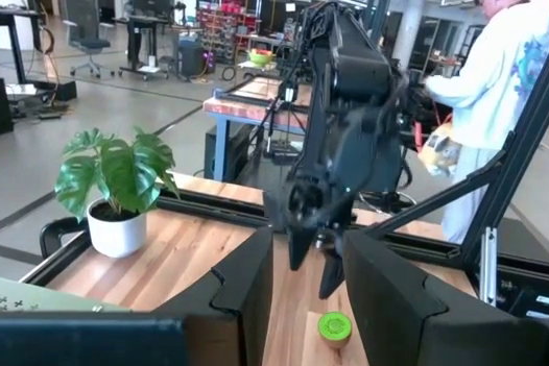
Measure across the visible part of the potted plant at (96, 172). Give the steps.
True size ~ 16.7 cm
Edge pixels: (63, 149), (150, 209)
Size in pixels = sqrt((150 - 63)**2 + (209 - 149)**2) = 106 px
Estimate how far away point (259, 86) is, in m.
2.16
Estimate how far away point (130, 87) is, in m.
5.21
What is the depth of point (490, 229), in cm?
63.7
